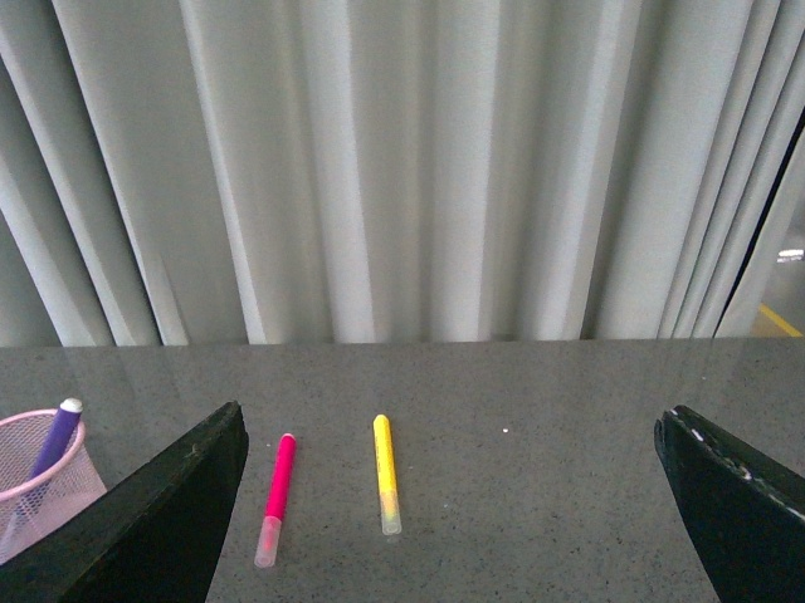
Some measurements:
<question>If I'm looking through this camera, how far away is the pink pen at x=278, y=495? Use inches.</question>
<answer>About 16.9 in.</answer>
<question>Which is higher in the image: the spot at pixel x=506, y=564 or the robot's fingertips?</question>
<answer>The robot's fingertips.</answer>
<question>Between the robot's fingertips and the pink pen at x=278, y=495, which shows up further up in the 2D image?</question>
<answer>The robot's fingertips.</answer>
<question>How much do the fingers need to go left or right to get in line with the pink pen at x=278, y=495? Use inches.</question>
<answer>4.6 in to the left.</answer>
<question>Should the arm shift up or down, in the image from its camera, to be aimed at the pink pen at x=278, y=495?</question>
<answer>Down.</answer>
